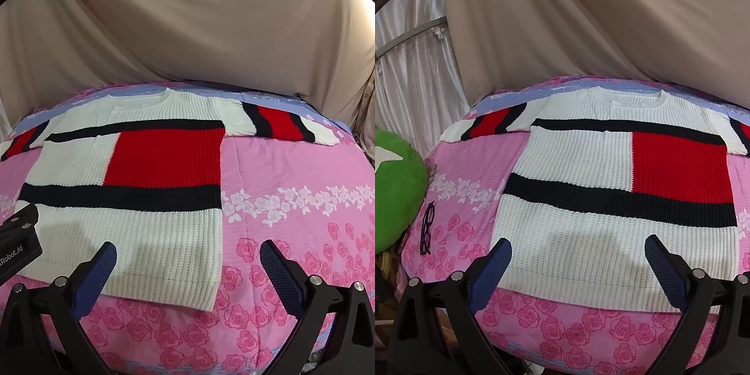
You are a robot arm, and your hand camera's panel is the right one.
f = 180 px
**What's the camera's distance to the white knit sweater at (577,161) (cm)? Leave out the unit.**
32.3

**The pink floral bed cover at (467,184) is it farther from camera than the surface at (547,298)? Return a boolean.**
True

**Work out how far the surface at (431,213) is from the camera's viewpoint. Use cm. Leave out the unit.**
34.2

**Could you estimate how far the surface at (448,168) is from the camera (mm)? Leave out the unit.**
421

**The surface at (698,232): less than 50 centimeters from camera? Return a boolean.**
True

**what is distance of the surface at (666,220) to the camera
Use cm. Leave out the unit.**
23.1

